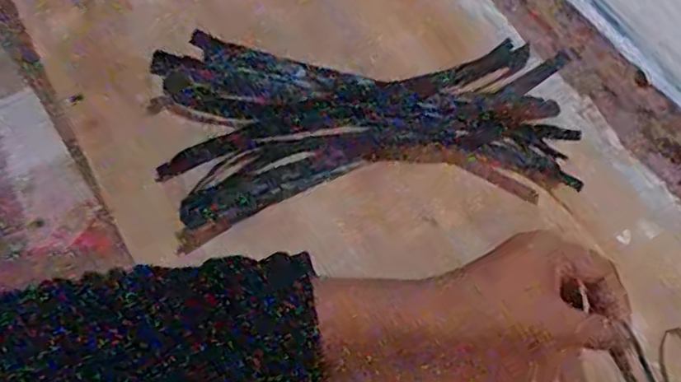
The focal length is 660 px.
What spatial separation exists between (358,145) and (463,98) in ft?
0.30

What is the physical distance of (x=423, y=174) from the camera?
490 mm

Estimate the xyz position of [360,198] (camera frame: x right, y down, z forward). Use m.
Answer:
(0.015, 0.006, 0.481)

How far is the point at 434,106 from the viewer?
1.674ft

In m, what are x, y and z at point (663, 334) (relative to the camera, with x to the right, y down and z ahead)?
(0.213, 0.095, 0.434)

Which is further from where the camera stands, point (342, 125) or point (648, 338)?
point (342, 125)

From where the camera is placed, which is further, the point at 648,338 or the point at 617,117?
the point at 617,117

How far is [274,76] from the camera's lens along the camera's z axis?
1.674 feet

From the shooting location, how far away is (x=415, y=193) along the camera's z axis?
485 mm

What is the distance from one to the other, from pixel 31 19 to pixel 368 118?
1.005ft

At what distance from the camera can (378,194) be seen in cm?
48.4

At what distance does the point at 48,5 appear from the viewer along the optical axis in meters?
0.57

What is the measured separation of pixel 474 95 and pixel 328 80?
0.12 meters

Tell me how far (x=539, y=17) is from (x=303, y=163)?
25.0 centimetres

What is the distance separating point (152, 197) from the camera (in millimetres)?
476

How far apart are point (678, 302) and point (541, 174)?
0.12 meters

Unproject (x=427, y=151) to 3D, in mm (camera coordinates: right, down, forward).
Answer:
(66, -30, 496)

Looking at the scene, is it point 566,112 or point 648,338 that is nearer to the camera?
point 648,338

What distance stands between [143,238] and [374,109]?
19.7cm

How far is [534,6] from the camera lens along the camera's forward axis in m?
0.57

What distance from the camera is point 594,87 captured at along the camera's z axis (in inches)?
20.22
